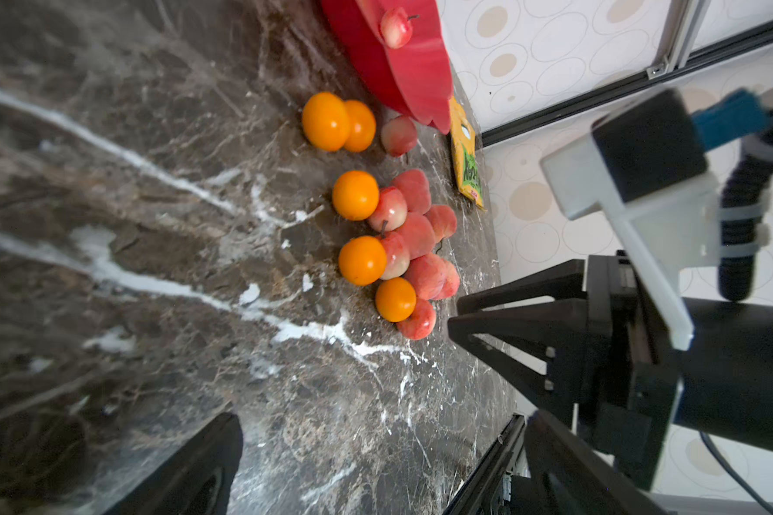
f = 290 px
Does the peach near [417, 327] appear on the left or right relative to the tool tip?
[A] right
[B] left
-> A
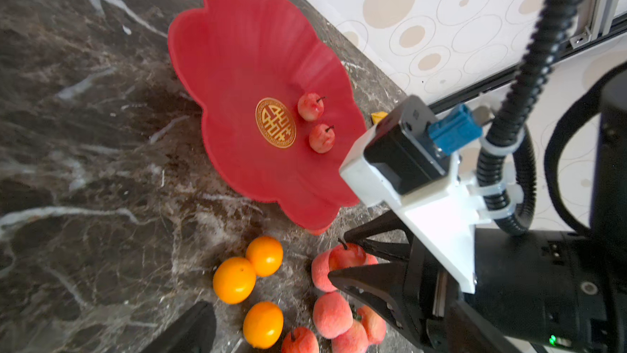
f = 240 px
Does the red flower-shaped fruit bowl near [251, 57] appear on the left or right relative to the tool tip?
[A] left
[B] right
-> A
